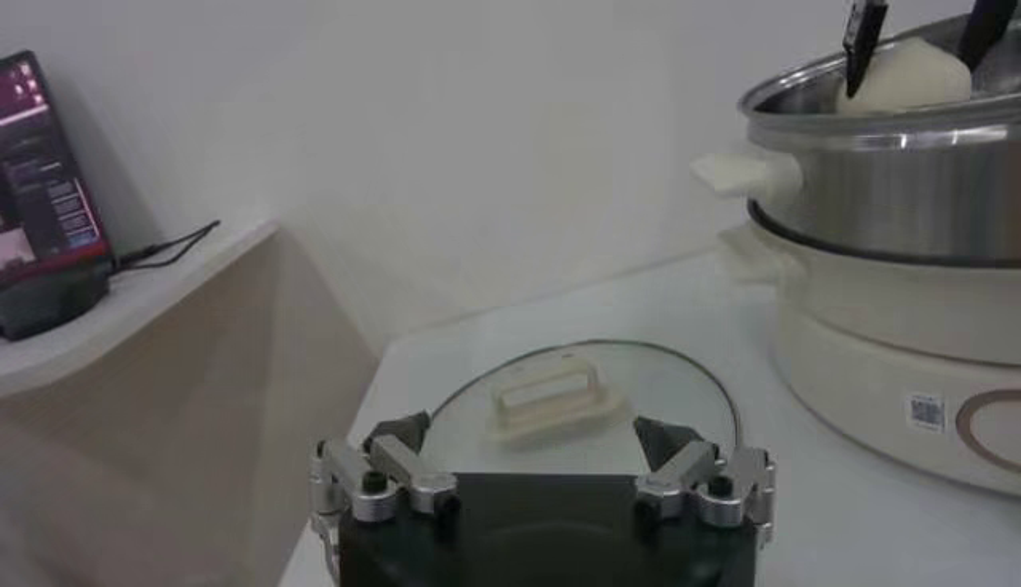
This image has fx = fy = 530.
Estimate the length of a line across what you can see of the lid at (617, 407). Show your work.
Actual size ≈ 26.5 cm
Edge pixels: (443, 405), (732, 409)
Size in the image = sqrt((732 - 443)^2 + (409 - 405)^2) = 289 px
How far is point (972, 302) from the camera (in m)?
0.237
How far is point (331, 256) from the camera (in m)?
0.671
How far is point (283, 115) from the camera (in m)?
0.603
